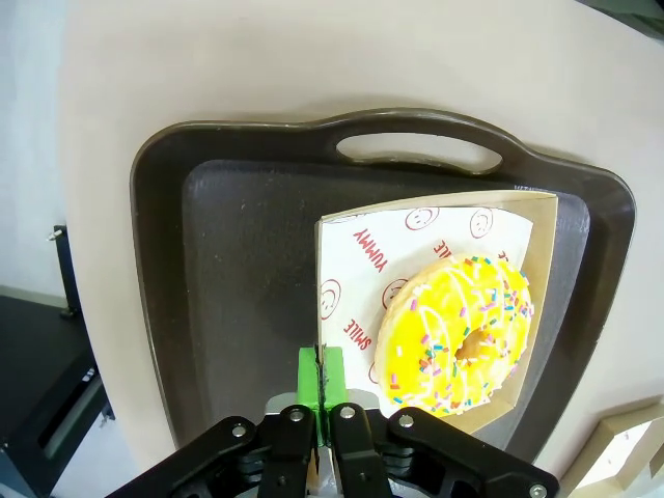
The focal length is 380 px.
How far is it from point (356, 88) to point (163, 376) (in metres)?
0.205

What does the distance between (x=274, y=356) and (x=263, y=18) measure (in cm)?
20.0

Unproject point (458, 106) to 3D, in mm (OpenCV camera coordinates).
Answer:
(68, -79, 183)

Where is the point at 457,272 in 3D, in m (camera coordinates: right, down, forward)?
(0.057, 0.008, 0.164)

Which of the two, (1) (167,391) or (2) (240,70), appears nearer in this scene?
(2) (240,70)

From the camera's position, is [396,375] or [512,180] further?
[512,180]

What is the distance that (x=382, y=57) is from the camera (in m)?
0.175

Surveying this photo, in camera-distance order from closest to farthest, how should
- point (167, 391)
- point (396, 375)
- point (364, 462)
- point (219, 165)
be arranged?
1. point (364, 462)
2. point (396, 375)
3. point (219, 165)
4. point (167, 391)

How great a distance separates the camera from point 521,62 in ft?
0.568

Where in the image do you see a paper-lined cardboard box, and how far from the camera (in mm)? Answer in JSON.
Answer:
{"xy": [415, 233], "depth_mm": 162}

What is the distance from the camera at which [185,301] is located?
218mm

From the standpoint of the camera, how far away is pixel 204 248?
208 millimetres

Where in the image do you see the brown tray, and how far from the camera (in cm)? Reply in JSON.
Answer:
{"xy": [228, 269], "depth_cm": 21.2}

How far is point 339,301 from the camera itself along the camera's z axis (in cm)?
15.9

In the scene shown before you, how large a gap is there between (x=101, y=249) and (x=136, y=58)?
119 millimetres

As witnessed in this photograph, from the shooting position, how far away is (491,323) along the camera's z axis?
17.5 cm

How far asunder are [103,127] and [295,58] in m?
0.118

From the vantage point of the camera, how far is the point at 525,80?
0.177 m

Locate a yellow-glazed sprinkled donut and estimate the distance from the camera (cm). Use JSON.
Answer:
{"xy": [457, 332], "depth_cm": 16.9}

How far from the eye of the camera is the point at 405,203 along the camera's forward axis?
15.5cm
